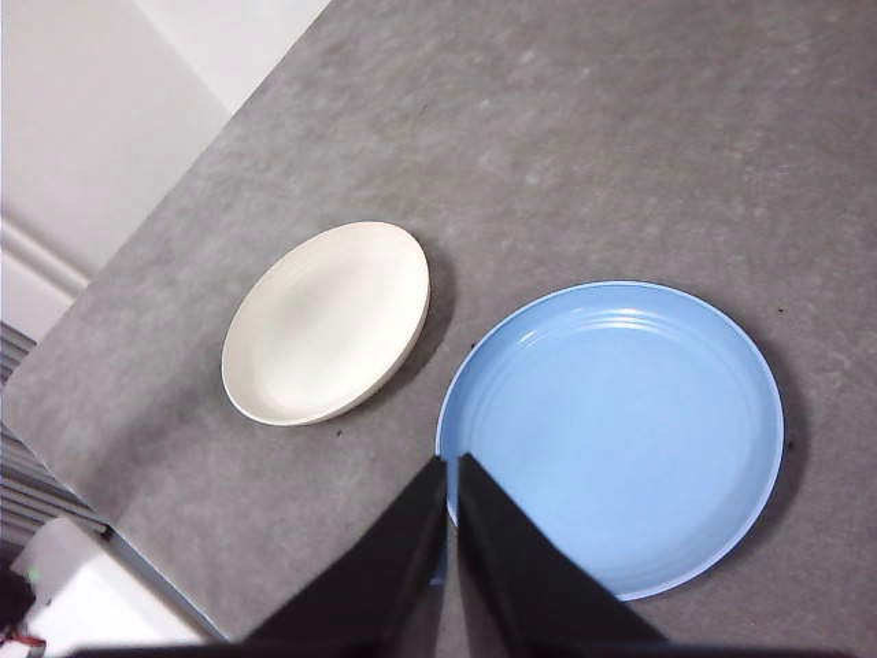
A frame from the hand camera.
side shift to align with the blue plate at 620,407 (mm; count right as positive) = 104
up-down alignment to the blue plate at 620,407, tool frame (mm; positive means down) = 112
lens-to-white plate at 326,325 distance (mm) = 539
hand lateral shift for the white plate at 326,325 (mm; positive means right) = -107
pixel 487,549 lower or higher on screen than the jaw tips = lower
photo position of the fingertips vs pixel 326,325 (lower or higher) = lower
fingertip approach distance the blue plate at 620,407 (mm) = 232
